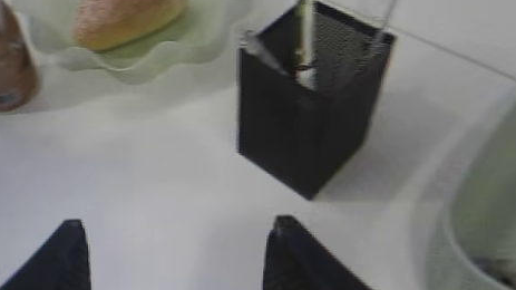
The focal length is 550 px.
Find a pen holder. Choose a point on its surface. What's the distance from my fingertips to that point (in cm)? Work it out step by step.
Where the fingertips would meet: pixel (172, 233), depth ~ 12.1 cm
Pen holder: pixel (299, 133), depth ~ 35.8 cm
Forward = object depth - fingertip depth = 35.8 - 12.1 = 23.7 cm
Right of the fingertips ~ 8.0 cm
Down from the fingertips ~ -1.6 cm
Distance = sqrt(forward**2 + right**2 + down**2) = sqrt(23.7**2 + 8.0**2 + (-1.6)**2) = 25.1 cm
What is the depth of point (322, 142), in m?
0.350
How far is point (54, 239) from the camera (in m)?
0.107
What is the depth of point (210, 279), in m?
0.368
